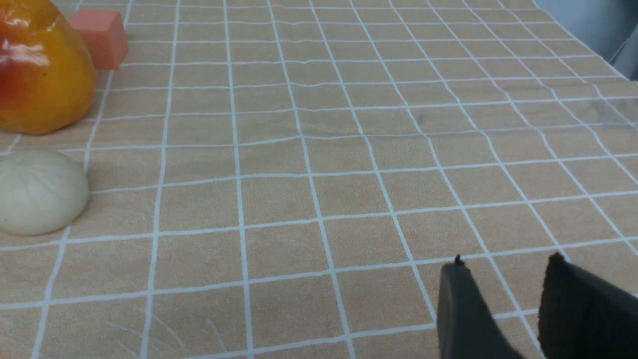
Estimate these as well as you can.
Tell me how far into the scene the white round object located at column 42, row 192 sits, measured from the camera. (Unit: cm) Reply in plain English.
That's 24.2 cm.
